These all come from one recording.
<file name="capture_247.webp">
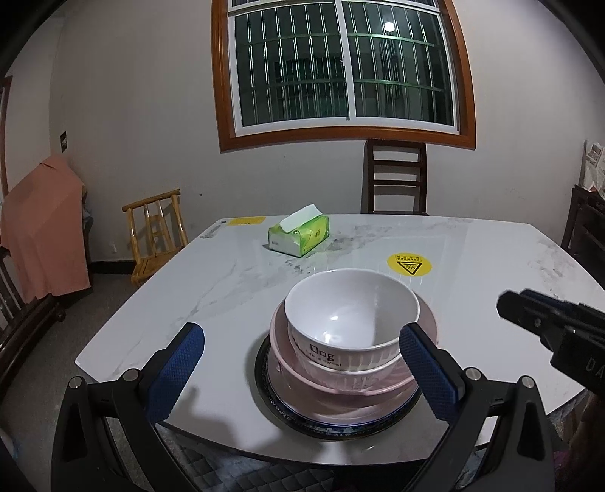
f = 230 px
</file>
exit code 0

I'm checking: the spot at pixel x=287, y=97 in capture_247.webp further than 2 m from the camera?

no

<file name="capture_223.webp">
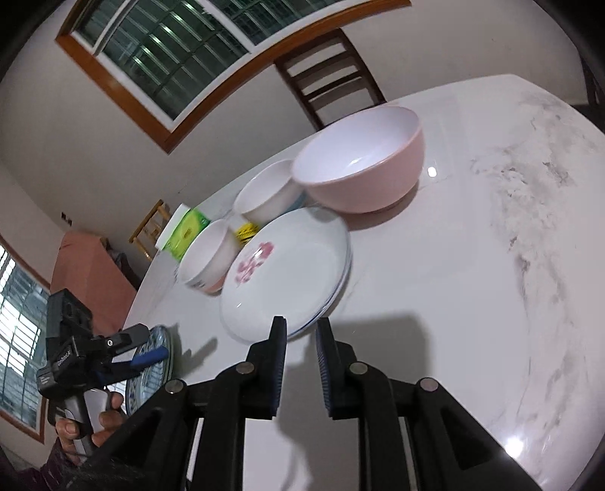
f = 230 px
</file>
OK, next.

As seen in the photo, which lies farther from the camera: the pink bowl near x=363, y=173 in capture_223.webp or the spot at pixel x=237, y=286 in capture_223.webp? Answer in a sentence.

Of the pink bowl near x=363, y=173 in capture_223.webp and the spot at pixel x=237, y=286 in capture_223.webp, the more remote from the camera is the spot at pixel x=237, y=286 in capture_223.webp.

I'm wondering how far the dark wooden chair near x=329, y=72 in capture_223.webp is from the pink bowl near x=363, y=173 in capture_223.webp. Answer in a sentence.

Taking depth into account, the pink bowl near x=363, y=173 in capture_223.webp and the dark wooden chair near x=329, y=72 in capture_223.webp are 0.967 m apart.

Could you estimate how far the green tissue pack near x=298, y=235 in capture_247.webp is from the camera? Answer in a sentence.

The camera sees the green tissue pack near x=298, y=235 in capture_247.webp at a depth of 0.503 m.

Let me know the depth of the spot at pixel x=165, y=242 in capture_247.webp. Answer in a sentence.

The distance between the lens and the spot at pixel x=165, y=242 in capture_247.webp is 1.368 m.

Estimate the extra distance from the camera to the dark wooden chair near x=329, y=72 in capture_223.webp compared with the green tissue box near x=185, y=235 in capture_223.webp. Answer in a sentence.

How much farther the dark wooden chair near x=329, y=72 in capture_223.webp is than the green tissue box near x=185, y=235 in capture_223.webp from the camera: 0.240 m.

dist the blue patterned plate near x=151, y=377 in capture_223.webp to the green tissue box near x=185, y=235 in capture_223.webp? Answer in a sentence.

The blue patterned plate near x=151, y=377 in capture_223.webp and the green tissue box near x=185, y=235 in capture_223.webp sit about 0.345 m from each other.

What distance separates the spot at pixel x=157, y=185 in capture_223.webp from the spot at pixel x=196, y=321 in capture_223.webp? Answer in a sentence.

The direct distance between the spot at pixel x=157, y=185 in capture_223.webp and the spot at pixel x=196, y=321 in capture_223.webp works out to 1.421 m.

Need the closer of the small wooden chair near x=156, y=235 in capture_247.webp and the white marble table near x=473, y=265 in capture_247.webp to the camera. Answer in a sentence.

In the depth comparison of the small wooden chair near x=156, y=235 in capture_247.webp and the white marble table near x=473, y=265 in capture_247.webp, the closer one is the white marble table.

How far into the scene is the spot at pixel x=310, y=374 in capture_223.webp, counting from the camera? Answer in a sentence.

The spot at pixel x=310, y=374 in capture_223.webp is at a depth of 0.183 m.

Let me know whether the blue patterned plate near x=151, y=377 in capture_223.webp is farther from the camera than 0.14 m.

yes

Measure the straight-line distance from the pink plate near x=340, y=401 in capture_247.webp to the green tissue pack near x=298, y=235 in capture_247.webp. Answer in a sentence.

Measured in 3D, the distance from the pink plate near x=340, y=401 in capture_247.webp to the green tissue pack near x=298, y=235 in capture_247.webp is 0.385 m.

